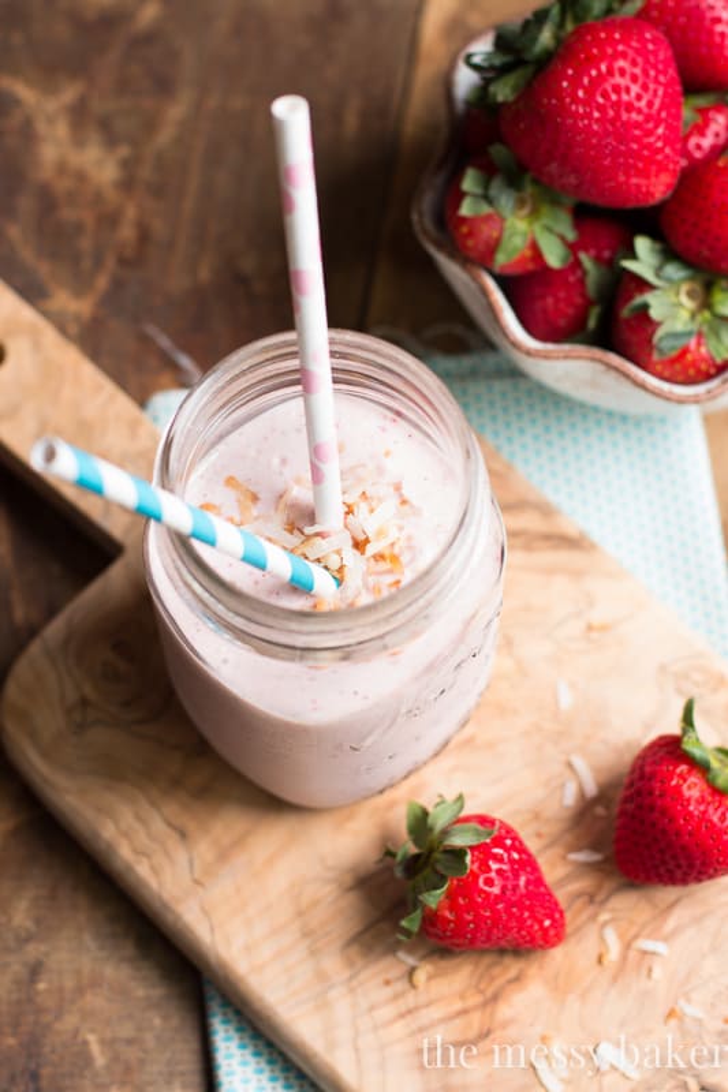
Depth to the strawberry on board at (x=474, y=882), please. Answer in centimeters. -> 49.7 centimeters
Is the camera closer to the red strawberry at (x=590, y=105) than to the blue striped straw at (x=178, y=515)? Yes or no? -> No
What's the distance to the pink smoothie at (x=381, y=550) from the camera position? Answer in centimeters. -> 46.0 centimeters
